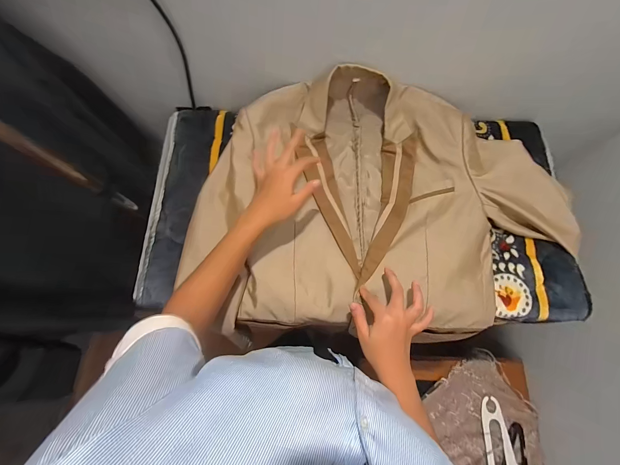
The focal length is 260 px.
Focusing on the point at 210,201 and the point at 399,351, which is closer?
the point at 399,351

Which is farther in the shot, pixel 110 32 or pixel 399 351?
pixel 110 32

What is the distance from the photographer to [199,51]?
0.638 metres

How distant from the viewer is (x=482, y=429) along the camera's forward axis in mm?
782

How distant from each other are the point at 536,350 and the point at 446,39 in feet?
3.588

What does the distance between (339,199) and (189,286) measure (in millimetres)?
295

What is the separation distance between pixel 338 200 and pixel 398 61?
0.850 ft

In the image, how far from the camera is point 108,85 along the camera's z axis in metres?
0.525

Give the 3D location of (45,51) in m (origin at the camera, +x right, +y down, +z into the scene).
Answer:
(-0.431, -0.295, 0.430)

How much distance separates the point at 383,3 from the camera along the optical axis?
41.4cm

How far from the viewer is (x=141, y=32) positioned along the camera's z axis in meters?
0.510

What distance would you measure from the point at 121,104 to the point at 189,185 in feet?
0.835

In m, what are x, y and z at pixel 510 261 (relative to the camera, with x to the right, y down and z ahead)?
(0.362, 0.052, 0.476)

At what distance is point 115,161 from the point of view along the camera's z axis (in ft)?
1.783

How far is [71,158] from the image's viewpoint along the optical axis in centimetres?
44.5

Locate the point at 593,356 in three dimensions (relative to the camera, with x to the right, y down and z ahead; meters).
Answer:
(0.532, 0.234, 0.495)

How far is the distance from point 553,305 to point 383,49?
20.67 inches

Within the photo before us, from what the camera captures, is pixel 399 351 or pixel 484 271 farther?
pixel 484 271

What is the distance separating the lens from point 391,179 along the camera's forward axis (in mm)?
507

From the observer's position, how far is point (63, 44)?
0.435 meters

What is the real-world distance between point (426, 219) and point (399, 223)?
48mm
